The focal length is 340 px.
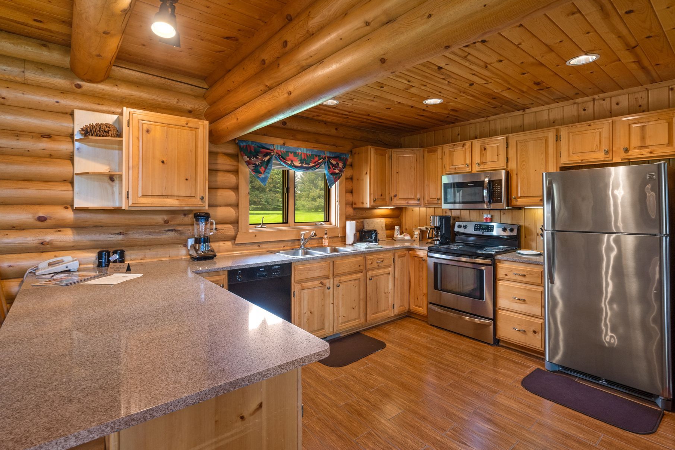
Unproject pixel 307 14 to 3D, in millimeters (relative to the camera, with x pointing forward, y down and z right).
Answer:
(1927, -1207, -173)

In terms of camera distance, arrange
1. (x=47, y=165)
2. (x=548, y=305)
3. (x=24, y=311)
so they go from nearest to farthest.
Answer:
(x=24, y=311)
(x=47, y=165)
(x=548, y=305)

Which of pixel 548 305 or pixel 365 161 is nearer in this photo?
pixel 548 305

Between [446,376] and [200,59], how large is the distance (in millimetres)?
3305

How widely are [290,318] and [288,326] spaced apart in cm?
194

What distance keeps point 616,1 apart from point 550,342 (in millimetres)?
2552

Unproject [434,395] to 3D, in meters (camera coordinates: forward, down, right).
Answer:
(2.55, 1.28, 0.73)

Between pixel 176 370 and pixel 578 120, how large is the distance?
164 inches

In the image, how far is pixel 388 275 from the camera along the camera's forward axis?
406cm

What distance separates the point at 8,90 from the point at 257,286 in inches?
89.8

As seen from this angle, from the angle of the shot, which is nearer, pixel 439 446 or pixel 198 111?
pixel 439 446

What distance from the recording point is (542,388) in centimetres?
267

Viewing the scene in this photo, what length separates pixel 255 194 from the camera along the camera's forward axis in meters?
3.71

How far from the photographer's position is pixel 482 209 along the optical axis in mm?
3827

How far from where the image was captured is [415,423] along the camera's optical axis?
7.32ft

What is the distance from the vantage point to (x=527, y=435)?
211 cm

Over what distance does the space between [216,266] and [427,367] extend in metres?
2.02

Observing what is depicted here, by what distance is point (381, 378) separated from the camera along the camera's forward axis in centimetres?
281

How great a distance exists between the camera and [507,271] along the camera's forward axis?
3.36 meters

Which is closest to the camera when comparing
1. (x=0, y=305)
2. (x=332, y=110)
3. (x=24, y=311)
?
(x=24, y=311)

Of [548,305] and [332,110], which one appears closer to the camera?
[548,305]

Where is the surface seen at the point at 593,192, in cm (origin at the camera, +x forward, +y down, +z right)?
(271, -26, 205)

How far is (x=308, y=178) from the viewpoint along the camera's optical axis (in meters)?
4.24
